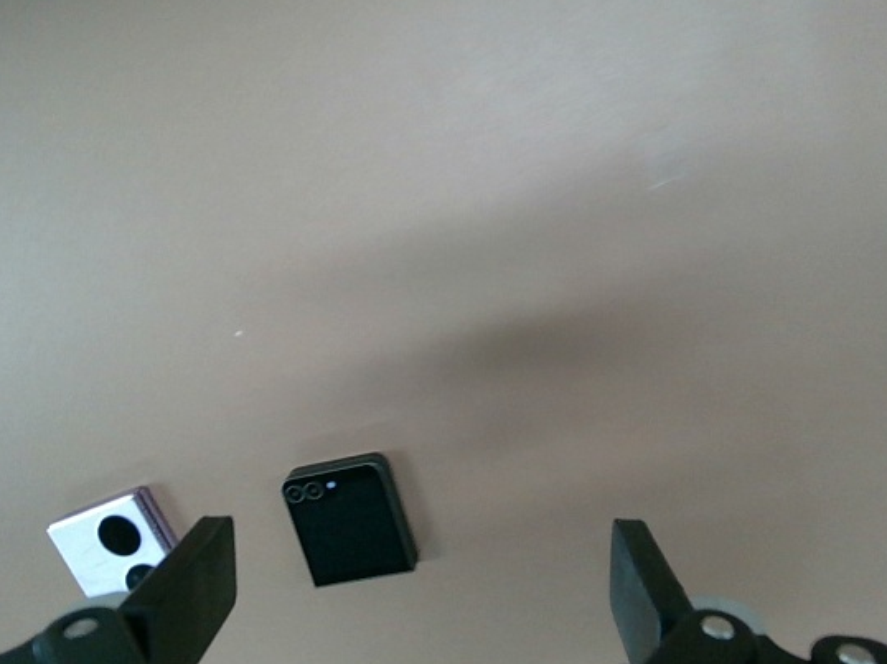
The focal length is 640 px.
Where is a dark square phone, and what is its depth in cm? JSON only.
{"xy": [345, 506], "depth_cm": 41.4}
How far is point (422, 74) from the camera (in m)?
0.36
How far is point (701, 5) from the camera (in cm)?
34.0
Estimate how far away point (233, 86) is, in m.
0.38
